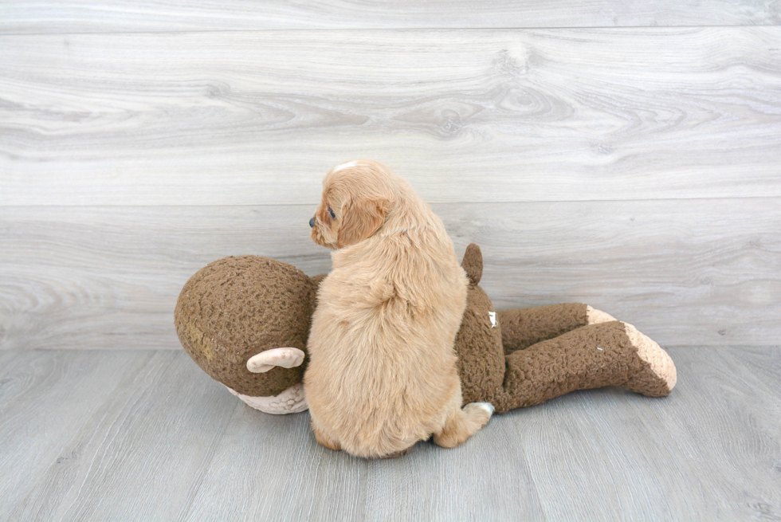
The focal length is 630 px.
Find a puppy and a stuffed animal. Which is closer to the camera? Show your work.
Puppy: pixel (385, 320), depth: about 50.1 cm
Stuffed animal: pixel (489, 343), depth: about 59.1 cm
Depths: 50.1 < 59.1
Closer to the camera: puppy
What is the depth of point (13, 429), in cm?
60.3
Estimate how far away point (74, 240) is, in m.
0.705
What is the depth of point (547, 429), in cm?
58.3
